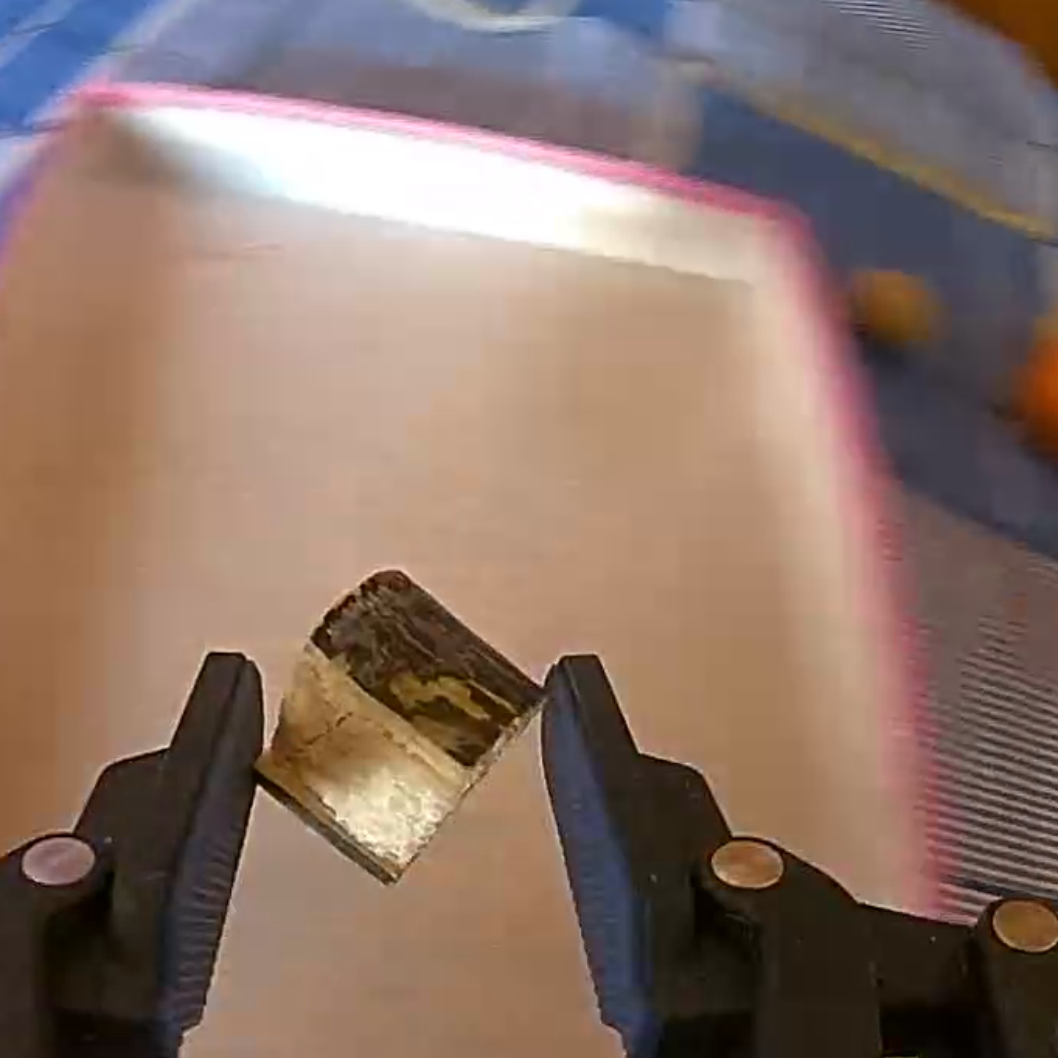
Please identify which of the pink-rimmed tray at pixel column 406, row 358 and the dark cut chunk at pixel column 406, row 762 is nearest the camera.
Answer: dark cut chunk
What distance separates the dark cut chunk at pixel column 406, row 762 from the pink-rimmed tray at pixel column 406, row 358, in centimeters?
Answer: 12.6
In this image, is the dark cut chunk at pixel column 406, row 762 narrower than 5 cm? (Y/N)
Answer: Y.
